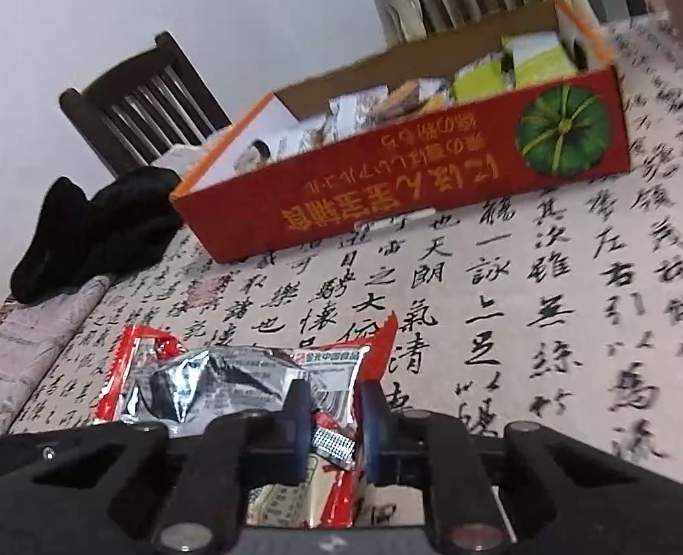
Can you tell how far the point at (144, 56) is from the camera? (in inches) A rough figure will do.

Looks like 41 inches.

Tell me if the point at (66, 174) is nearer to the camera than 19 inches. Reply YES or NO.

NO

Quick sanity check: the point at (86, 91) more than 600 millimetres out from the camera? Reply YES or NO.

YES

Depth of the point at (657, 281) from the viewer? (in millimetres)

That's 194 millimetres.

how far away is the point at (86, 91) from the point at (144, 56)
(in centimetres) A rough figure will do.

Looks like 23 centimetres.

